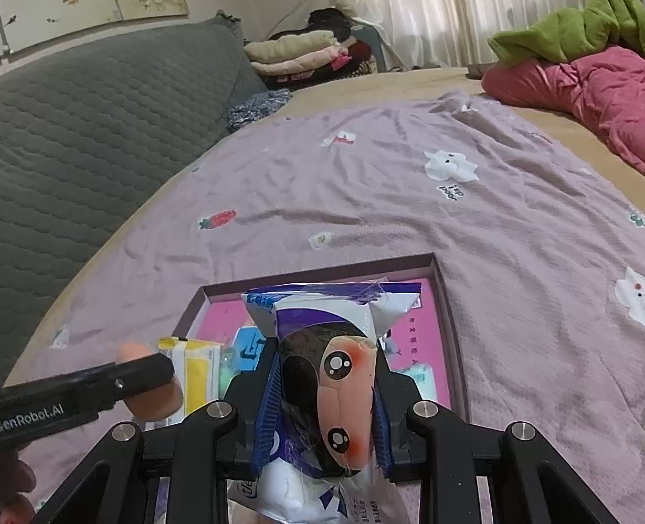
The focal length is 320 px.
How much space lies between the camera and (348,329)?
0.098m

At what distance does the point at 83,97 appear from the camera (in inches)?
24.62

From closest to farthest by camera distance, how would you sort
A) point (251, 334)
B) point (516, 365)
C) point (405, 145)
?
1. point (516, 365)
2. point (251, 334)
3. point (405, 145)

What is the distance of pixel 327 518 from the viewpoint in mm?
82

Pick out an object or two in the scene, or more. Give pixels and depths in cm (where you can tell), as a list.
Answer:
- grey headboard [43,125]
- white-and-purple cartoon-face packet [331,376]: 9.1 cm

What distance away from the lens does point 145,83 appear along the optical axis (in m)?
0.850

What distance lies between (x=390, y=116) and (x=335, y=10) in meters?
2.043

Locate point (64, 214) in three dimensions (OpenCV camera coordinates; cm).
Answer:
(-60.7, -11.2, 58.0)

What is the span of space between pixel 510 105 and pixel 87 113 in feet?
3.950

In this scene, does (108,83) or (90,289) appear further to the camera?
(108,83)

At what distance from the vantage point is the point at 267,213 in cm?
54.0

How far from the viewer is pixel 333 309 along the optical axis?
0.104 meters

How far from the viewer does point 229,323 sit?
1.249 ft

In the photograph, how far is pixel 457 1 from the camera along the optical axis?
1.729 meters

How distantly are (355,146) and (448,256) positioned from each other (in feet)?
1.324

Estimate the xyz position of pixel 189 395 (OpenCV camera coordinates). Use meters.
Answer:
(-0.118, 0.117, 0.252)

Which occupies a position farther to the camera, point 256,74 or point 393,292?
point 256,74

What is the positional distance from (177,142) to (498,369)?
1.104 m
